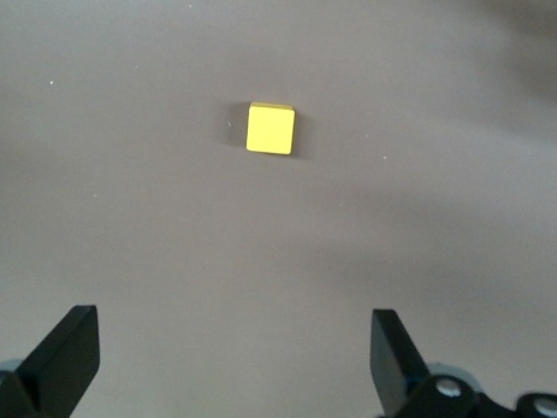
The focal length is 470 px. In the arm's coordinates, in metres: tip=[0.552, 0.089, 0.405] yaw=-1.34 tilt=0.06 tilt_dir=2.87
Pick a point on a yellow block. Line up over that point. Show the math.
Yellow block: at (271, 122)
Going straight down, the gripper lands at: (267, 147)
Error right in the image: about 0.005 m
Error up in the image: about 0.029 m
Image right, in the arm's axes = (cos(yaw), sin(yaw)) = (cos(-1.34), sin(-1.34)) = (0.229, -0.973)
Image up, in the arm's axes = (-sin(yaw), cos(yaw)) = (0.973, 0.229)
Move = error right * image right + error up * image up = 0.005 * (0.229, -0.973) + 0.029 * (0.973, 0.229) = (0.029, 0.002) m
New position = tip + move = (0.552, 0.089) + (0.029, 0.002) = (0.581, 0.091) m
Distance to move = sqrt(0.029^2 + 0.002^2) = 0.029 m
Lined up to begin with (within 0.02 m)? 0.029 >= 0.02, so no
